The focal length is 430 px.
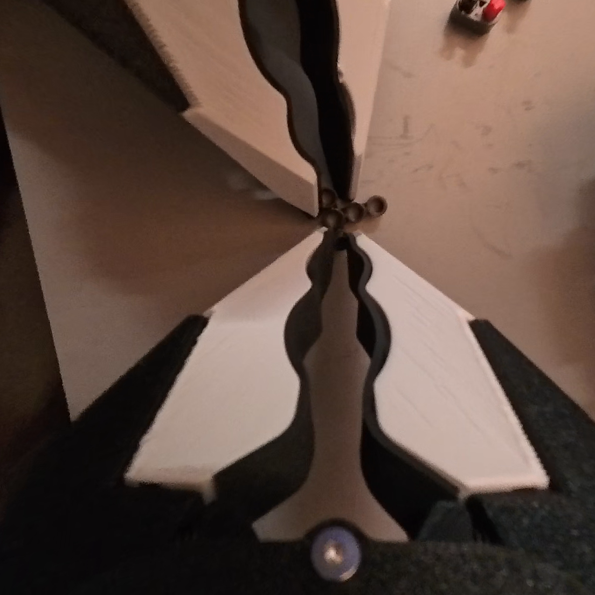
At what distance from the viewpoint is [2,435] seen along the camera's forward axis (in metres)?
0.19

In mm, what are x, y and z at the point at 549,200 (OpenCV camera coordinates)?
(96, -37, 152)

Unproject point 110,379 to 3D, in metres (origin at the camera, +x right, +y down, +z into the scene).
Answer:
(-0.072, 0.032, 0.184)

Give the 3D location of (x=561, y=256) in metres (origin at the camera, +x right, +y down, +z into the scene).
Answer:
(0.103, -0.016, 0.156)

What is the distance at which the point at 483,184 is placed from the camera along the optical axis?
0.15 m

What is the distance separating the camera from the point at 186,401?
0.08 metres

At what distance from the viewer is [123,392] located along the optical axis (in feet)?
0.27

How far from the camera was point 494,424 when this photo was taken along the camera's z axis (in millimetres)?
70

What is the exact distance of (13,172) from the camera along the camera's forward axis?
17.6 centimetres

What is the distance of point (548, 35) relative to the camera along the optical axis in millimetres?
140

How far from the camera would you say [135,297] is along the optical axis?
0.576 feet

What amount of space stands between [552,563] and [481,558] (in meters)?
0.01

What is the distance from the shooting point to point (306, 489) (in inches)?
7.39
